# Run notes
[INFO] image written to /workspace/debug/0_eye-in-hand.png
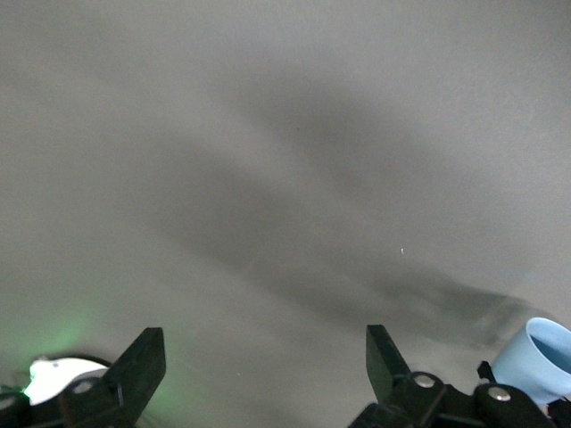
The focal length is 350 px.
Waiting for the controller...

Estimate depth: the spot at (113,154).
Roughly 362 millimetres
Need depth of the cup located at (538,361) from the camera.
Roughly 374 millimetres
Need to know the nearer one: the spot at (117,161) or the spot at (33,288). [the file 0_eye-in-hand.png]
The spot at (117,161)
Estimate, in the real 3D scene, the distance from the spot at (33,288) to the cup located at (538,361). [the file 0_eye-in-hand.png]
Roughly 642 millimetres
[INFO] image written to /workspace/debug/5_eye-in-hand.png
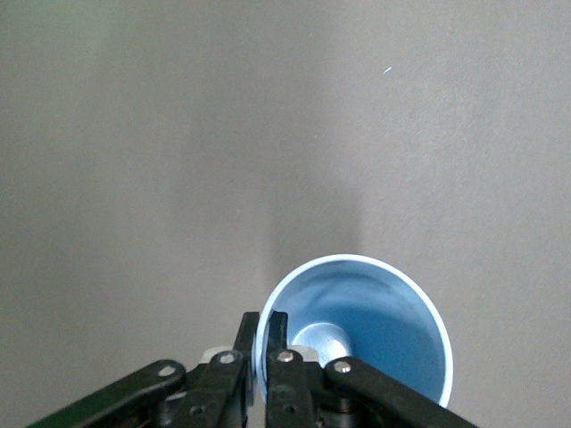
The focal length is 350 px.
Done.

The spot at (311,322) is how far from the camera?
Roughly 216 millimetres
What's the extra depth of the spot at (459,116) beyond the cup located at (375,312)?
Roughly 94 millimetres
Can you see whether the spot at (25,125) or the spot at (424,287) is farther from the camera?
The spot at (25,125)
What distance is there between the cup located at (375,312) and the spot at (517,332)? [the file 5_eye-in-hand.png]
Roughly 136 millimetres
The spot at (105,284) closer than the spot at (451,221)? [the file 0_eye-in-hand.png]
No
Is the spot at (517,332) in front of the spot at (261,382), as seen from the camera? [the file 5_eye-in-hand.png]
No
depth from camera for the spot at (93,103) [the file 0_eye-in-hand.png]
Roughly 334 millimetres
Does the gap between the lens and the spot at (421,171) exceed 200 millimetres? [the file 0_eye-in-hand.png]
Yes
